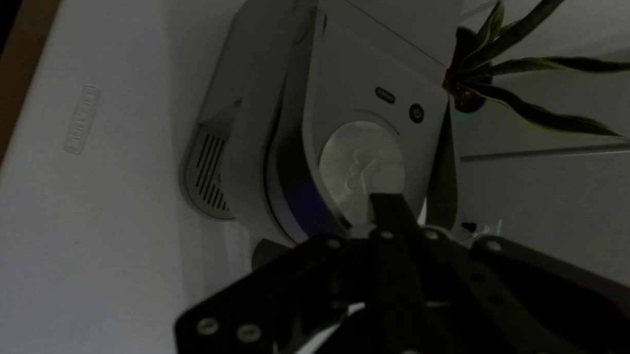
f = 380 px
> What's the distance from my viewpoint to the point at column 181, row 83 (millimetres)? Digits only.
469
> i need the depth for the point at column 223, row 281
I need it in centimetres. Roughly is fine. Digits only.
49
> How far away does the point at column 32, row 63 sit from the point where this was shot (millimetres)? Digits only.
420
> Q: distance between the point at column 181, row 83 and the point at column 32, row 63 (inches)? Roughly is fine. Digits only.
6
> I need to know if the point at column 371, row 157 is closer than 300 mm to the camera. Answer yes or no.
yes
